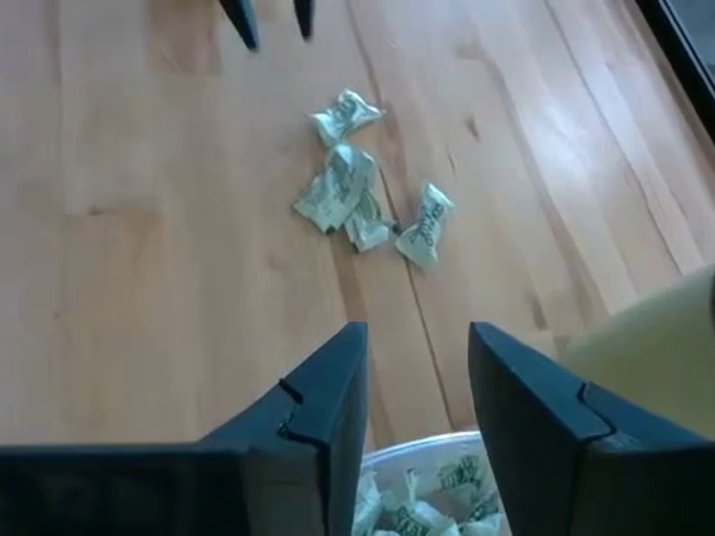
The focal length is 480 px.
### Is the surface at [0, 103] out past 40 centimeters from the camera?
No.

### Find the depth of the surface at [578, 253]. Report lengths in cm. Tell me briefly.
33.4 centimeters or so.

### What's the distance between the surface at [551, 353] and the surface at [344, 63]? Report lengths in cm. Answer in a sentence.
That's roughly 23.8 centimeters.

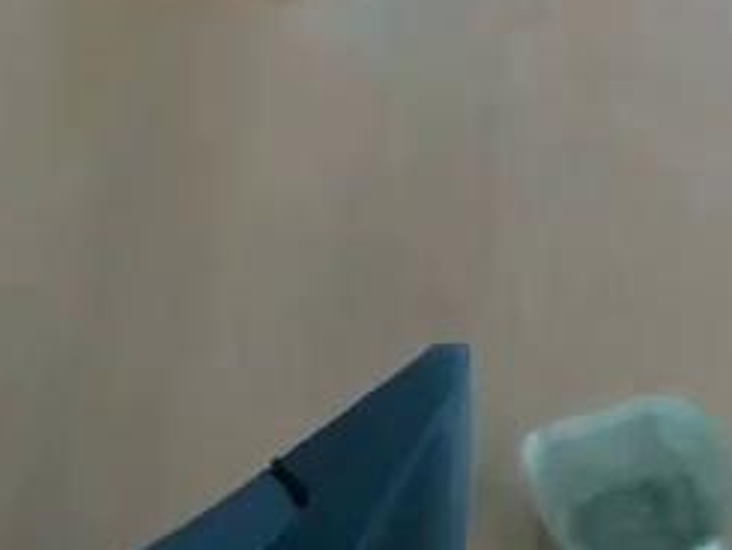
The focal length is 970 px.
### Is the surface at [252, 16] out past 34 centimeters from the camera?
No.

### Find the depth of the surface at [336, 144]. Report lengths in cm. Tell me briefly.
16.1 centimeters or so.

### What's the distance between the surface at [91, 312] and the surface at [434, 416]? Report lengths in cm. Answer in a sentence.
That's roughly 7.9 centimeters.

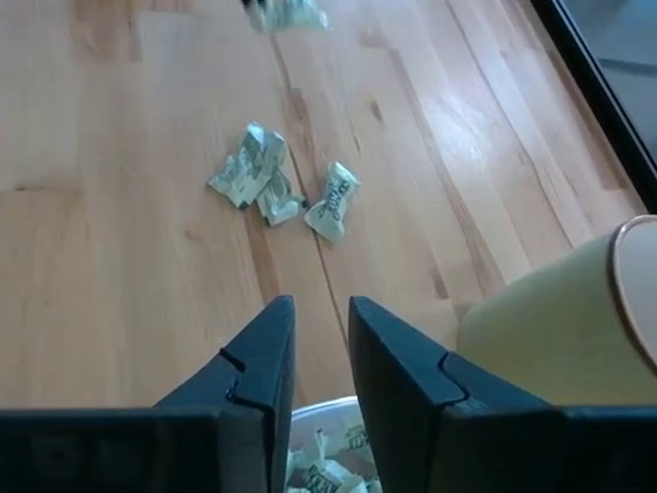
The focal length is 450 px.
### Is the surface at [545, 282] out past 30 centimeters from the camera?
No.

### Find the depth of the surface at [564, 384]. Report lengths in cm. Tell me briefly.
22.7 centimeters or so.

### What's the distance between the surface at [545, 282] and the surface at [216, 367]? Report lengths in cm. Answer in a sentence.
That's roughly 21.3 centimeters.

